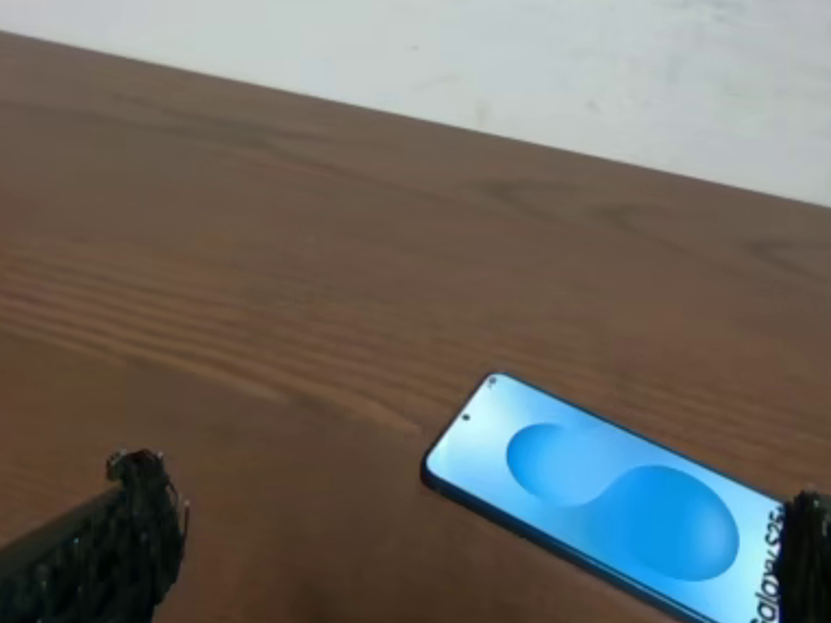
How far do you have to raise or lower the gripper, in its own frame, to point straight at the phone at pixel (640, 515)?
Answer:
down 14.5 cm
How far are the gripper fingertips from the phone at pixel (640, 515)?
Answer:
around 21.9 cm
